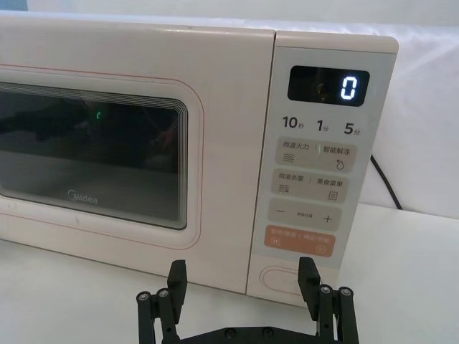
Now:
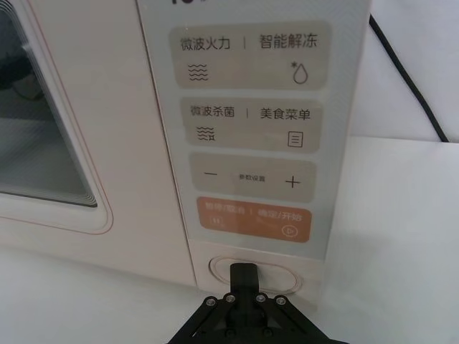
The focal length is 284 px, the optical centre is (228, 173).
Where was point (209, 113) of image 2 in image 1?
[289, 178]
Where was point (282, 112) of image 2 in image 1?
[328, 181]
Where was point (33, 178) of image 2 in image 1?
[139, 206]
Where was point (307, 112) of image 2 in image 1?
[341, 182]
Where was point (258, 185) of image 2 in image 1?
[307, 219]
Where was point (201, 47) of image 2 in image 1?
[293, 147]
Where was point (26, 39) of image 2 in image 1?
[188, 126]
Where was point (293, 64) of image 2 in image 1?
[337, 160]
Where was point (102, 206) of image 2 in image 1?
[193, 228]
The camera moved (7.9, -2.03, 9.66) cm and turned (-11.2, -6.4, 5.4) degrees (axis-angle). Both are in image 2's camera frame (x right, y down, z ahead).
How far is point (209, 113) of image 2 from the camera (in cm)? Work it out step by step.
Match in image 1: (289, 178)
Lens distortion: small
Without the rotation = (289, 178) rotated by (11.2, 6.4, -5.4) degrees = (322, 114)
Disparity in x = 322 − 209 = 113 px
Pixels from centre = 322 − 228 = 94 px
Depth = (focal length × move right − pixels from centre × move ahead) / disparity = (284 × 7.9 − 94 × 9.66) / 113 = (2243.6 − 908.04) / 113 = 1335.56 / 113 = 11.8 cm
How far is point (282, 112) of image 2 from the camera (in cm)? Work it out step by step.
Match in image 1: (328, 181)
Lens distortion: small
Without the rotation = (328, 181) rotated by (11.2, 6.4, -5.4) degrees = (365, 112)
Disparity in x = 365 − 282 = 83 px
Pixels from centre = 365 − 228 = 137 px
Depth = (focal length × move right − pixels from centre × move ahead) / disparity = (284 × 7.9 − 137 × 9.66) / 83 = (2243.6 − 1323.42) / 83 = 920.18 / 83 = 11.1 cm
